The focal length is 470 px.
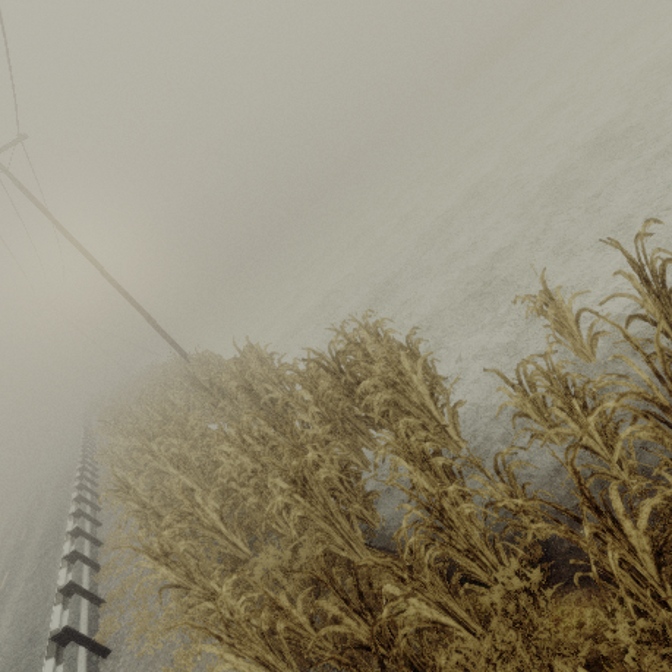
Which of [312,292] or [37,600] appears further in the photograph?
[312,292]

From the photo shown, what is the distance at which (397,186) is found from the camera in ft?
107

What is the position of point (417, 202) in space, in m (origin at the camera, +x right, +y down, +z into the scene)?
(4.06, -6.46, 22.40)

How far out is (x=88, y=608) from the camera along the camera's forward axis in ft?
35.2

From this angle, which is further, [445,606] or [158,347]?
[158,347]

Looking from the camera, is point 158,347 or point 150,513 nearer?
point 150,513

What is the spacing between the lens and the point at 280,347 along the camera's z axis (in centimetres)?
1874

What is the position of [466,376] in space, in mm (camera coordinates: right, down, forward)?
(2193, 680, 7592)

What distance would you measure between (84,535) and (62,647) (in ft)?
19.6

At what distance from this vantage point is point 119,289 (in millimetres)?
21163

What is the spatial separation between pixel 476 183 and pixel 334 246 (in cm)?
1534

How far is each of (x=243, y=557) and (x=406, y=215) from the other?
17.6 meters

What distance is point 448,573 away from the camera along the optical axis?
4.86 m

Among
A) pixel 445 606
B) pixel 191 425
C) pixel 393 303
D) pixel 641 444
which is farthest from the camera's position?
pixel 393 303

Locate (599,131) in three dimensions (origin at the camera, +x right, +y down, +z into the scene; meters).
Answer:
(7.16, -5.56, 11.98)

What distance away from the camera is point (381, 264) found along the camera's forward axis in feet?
57.5

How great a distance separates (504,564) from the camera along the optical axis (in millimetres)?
3977

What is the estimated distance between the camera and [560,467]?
484 cm

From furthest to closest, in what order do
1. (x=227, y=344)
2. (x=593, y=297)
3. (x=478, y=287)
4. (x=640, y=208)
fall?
1. (x=227, y=344)
2. (x=478, y=287)
3. (x=640, y=208)
4. (x=593, y=297)
